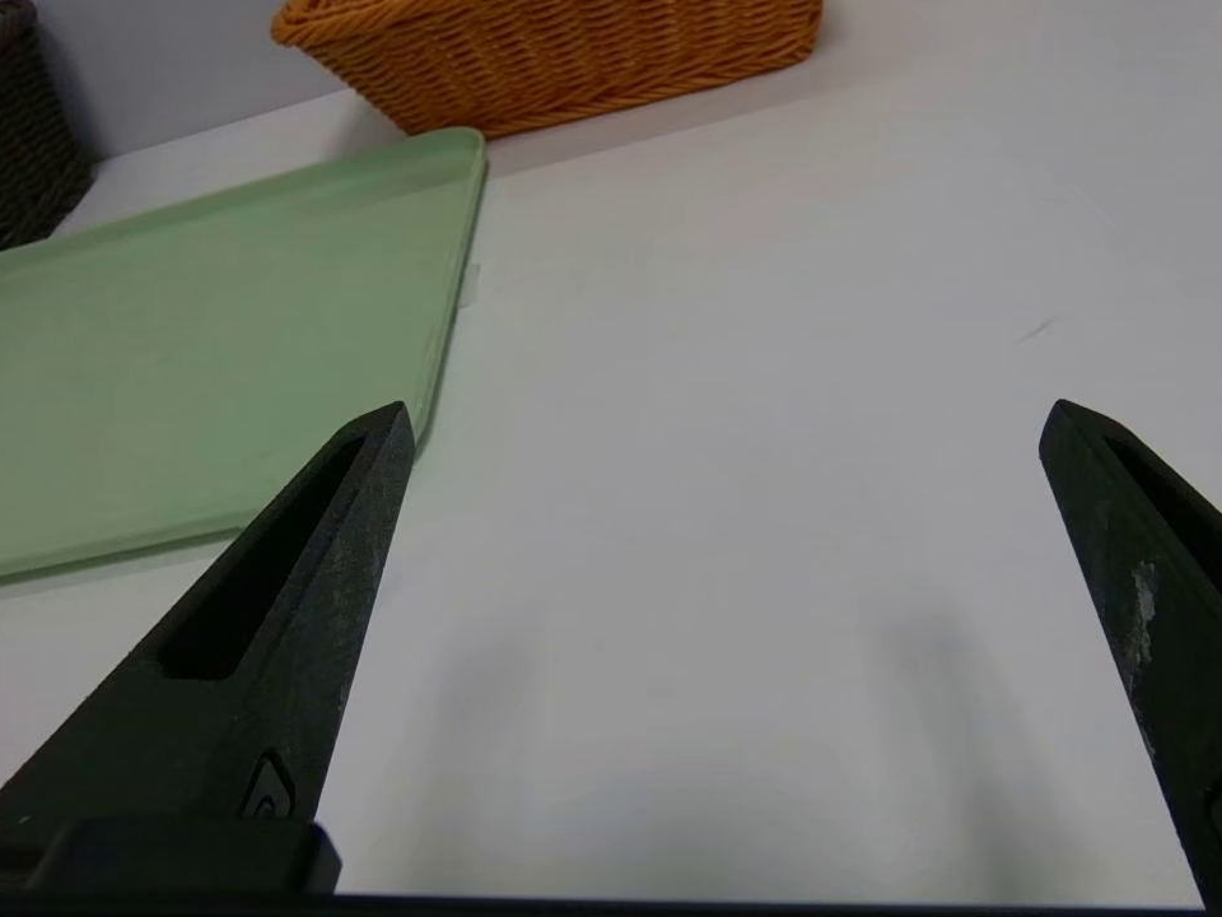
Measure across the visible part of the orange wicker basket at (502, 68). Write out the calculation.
True span ≈ 22.0 cm
Edges: (329, 68), (779, 68)
Apparent span = 779 - 329 = 450 px
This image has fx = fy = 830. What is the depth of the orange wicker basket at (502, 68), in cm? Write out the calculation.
Depth = focal length * true span / apparent span = 830 * 22.0 / 450 = 40.6 cm
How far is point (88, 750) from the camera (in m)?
0.065
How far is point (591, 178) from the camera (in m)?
0.380
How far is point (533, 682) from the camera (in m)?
0.206
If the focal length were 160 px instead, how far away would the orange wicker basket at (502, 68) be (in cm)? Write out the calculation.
Depth = focal length * true span / apparent span = 160 * 22.0 / 450 = 7.8 cm
